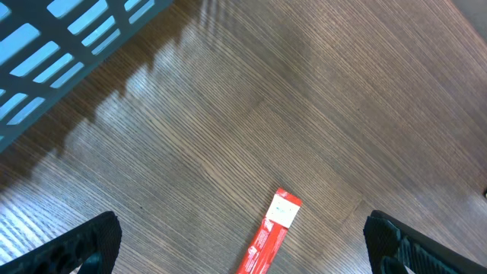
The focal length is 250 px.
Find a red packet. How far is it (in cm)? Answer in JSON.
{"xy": [266, 243], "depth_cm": 25.2}
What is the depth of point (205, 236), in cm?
24.5
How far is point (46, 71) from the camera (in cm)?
15.5
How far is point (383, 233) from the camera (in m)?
0.083
